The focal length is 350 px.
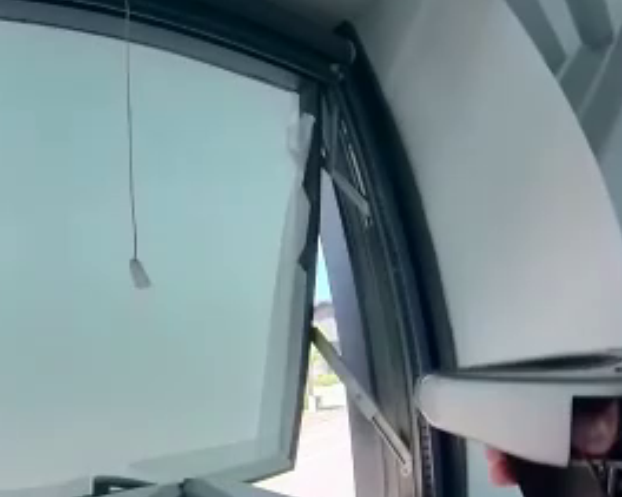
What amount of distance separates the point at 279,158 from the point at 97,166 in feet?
1.11

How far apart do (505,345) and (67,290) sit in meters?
0.62

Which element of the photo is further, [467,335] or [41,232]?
[467,335]

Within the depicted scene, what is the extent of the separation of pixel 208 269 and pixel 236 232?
0.280 feet

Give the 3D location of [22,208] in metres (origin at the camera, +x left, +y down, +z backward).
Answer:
(0.371, -0.066, -0.370)

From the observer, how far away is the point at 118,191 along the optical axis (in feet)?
1.54

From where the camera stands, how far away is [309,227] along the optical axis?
2.241 ft

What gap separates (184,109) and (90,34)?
0.626 feet

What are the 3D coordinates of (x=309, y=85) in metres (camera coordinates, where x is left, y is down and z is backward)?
(-0.009, -0.314, -0.691)

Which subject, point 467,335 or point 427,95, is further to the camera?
point 427,95

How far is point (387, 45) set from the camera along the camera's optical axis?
676 millimetres

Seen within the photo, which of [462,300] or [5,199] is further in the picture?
[462,300]

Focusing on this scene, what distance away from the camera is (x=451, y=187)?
58.5 centimetres

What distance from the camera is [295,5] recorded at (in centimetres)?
65.6

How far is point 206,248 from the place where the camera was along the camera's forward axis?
1.865 feet

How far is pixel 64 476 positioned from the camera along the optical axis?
1.257ft

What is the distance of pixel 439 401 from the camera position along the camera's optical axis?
0.16 m

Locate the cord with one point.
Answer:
(135, 267)
